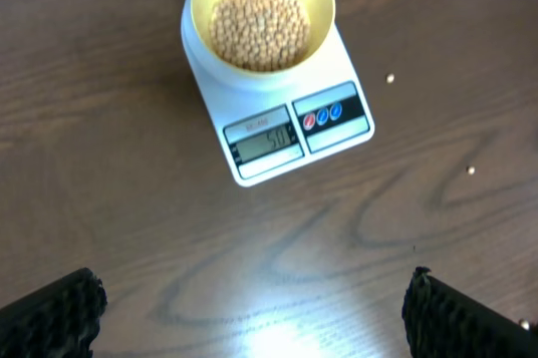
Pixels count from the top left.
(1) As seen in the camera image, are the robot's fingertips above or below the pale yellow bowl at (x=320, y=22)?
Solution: below
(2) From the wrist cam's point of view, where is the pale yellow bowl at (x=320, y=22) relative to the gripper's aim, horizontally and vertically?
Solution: right 5.6 cm, up 6.9 cm
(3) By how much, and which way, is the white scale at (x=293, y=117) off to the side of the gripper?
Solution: right 3.6 cm
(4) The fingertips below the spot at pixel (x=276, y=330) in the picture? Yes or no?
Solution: no
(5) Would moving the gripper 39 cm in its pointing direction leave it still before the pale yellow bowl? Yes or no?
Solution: no
